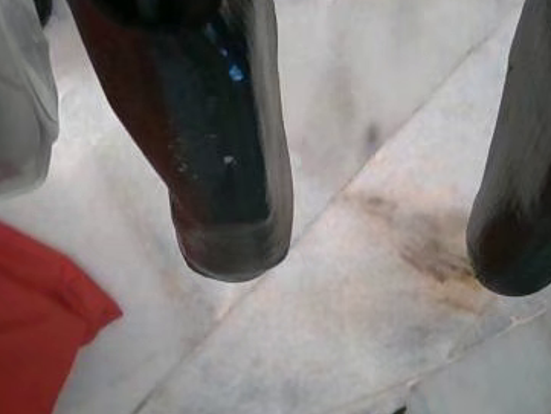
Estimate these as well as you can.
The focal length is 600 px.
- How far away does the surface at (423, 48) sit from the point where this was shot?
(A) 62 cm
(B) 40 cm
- A
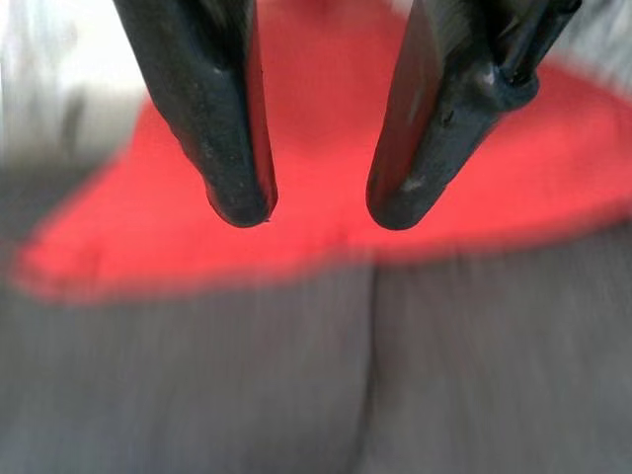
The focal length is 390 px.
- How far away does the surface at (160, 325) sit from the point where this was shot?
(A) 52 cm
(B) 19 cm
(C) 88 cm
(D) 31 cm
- D
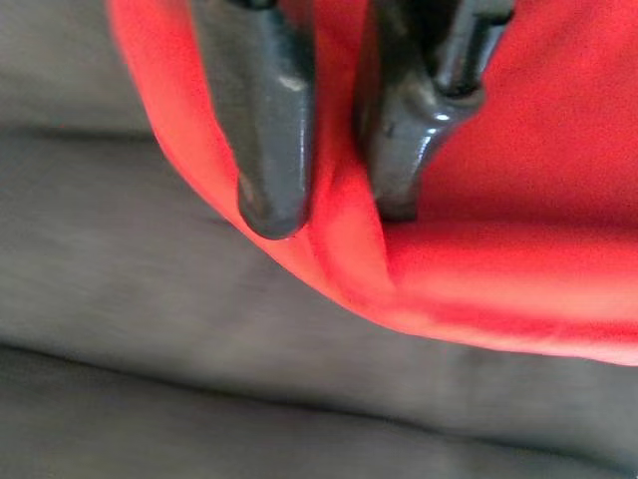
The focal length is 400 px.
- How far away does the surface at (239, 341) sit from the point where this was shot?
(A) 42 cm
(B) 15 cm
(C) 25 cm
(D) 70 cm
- A
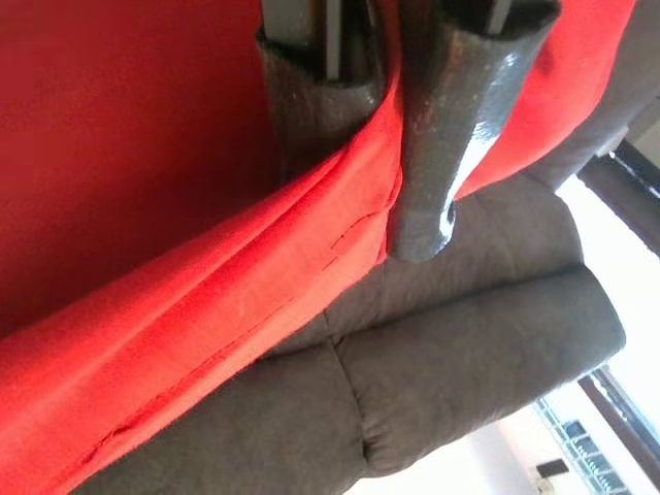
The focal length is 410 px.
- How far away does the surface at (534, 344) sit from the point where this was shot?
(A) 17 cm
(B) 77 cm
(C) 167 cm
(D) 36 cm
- B
